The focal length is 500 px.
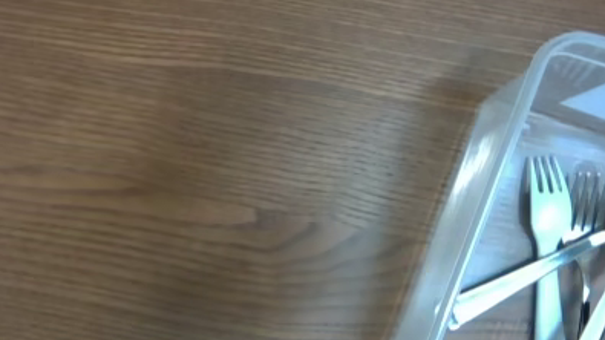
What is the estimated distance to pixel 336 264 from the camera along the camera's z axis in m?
0.329

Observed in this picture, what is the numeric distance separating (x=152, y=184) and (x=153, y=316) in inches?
3.50

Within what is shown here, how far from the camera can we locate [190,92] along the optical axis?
0.335 meters

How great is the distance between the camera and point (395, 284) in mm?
329

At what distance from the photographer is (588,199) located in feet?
1.085

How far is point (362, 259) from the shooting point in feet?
1.083

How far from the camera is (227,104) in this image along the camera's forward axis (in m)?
0.335

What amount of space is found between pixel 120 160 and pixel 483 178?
23.8cm

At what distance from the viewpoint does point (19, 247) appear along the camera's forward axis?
1.069 feet

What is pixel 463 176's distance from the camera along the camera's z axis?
0.334m

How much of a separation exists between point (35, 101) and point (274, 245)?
0.620ft

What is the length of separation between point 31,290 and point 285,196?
0.184m

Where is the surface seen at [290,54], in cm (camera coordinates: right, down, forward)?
(-0.9, -7.6, 33.8)

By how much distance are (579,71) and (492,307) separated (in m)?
0.155

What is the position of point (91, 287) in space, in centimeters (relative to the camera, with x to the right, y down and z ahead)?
(-14.3, 7.9, 32.5)

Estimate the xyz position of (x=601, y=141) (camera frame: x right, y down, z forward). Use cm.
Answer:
(19.5, -1.8, 33.3)

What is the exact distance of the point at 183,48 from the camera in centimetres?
33.7

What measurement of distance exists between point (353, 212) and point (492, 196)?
88 millimetres
